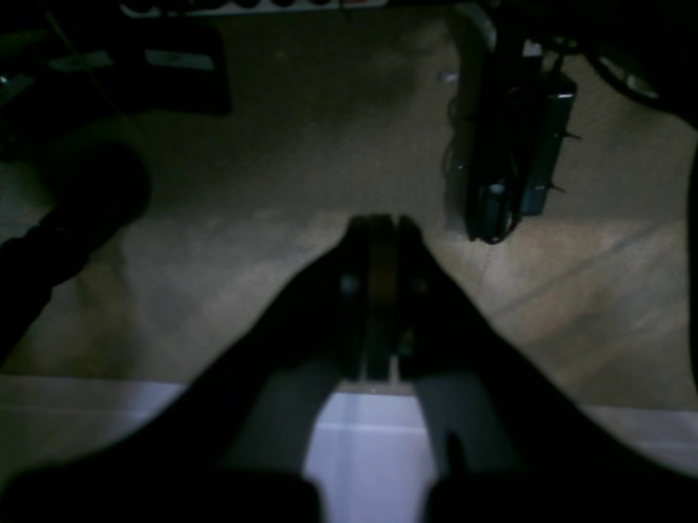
**Question:** The point at (542, 145) — depth? I need it in centimeters.
**Answer:** About 55.7 cm

**Question:** Please identify which of point (598, 219) and point (321, 73) is nearest the camera.
**Answer:** Point (321, 73)

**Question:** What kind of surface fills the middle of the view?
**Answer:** A dull brownish-grey flat surface

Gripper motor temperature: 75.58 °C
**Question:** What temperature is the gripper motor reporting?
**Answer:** 75.58 °C

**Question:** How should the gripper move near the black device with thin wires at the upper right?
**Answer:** Approach it slowly and keep the fingers clear of the wires so they don't snag.

**Question:** The point at (542, 145) to point (598, 219), how far? I need it in centimeters.
**Answer:** About 23.9 cm

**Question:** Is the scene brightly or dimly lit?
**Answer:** Dimly lit

